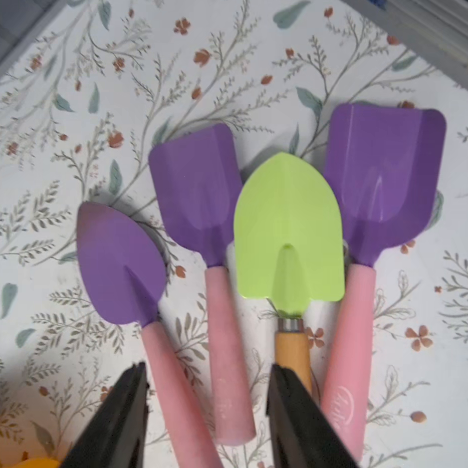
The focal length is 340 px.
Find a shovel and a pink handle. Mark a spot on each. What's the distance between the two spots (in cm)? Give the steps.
Shovel: pixel (385, 145), depth ≈ 22.7 cm
Pink handle: pixel (198, 460), depth ≈ 20.9 cm
Offset across the image ≈ 22.3 cm
Depth offset = 22.7 - 20.9 = 1.8 cm
Total distance = √(offset across the image² + depth offset²) = √(22.3² + 1.8²) = 22.4 cm
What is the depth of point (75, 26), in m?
0.366
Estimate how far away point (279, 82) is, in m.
0.277
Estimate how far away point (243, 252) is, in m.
0.246
